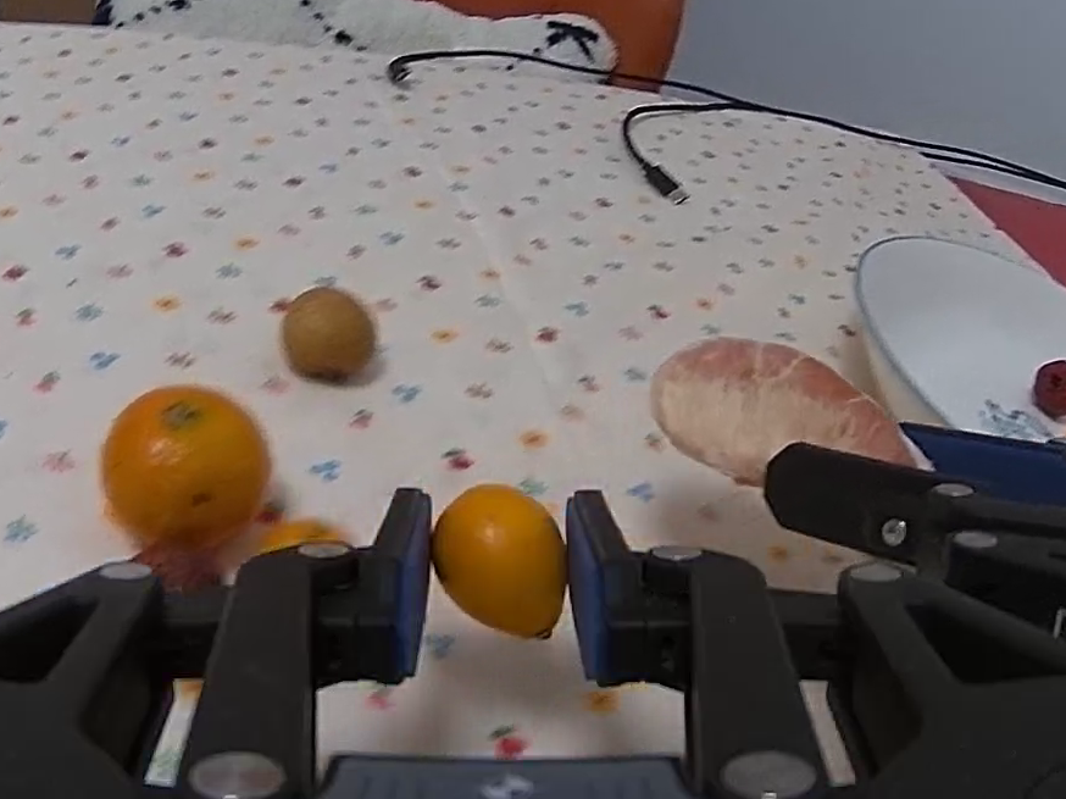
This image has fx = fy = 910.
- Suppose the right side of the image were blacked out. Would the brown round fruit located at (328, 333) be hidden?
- no
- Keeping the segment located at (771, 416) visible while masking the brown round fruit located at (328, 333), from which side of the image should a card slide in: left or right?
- left
